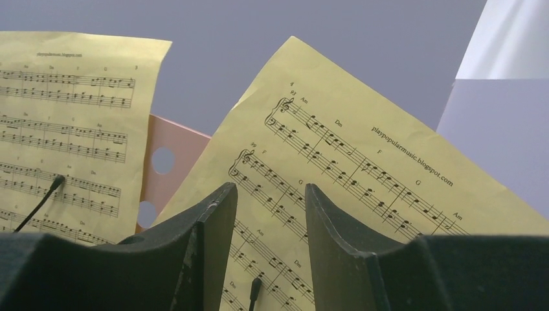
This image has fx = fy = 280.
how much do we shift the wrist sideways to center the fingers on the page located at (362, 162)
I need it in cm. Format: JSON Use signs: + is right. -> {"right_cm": 5.6}
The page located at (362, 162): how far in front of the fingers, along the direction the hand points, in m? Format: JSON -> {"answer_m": 0.023}
